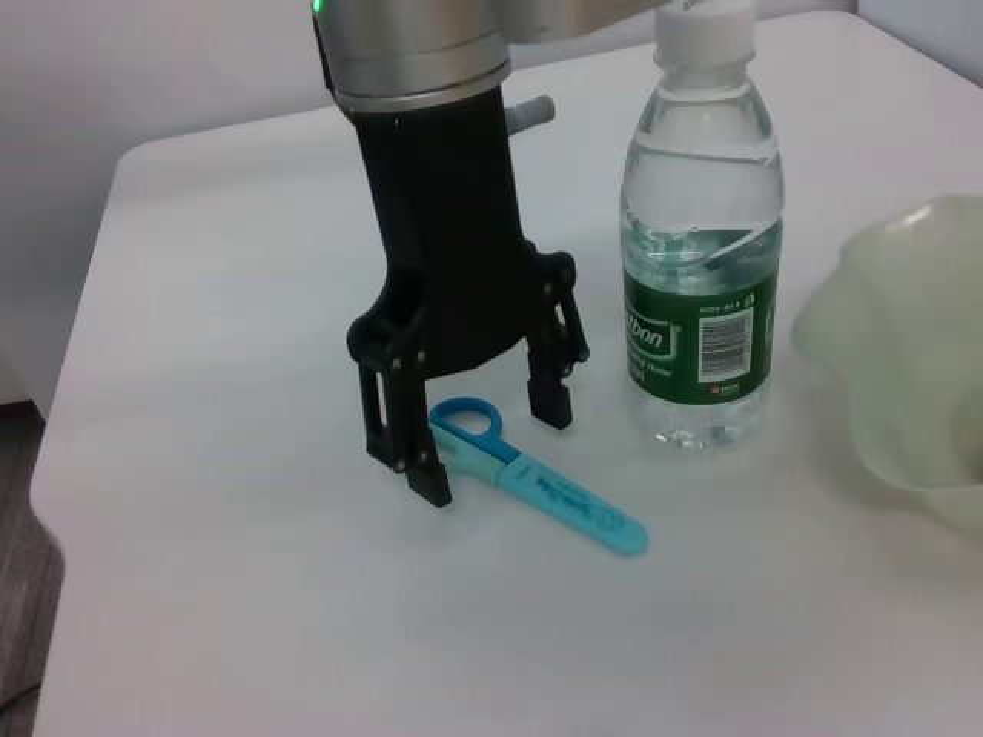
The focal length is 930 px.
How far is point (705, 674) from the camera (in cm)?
30.9
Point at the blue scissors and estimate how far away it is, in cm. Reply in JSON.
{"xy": [483, 456], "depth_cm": 39.2}
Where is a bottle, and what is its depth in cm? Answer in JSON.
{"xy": [704, 183], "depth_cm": 32.2}
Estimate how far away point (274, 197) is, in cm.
62.8
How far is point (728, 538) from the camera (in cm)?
35.3
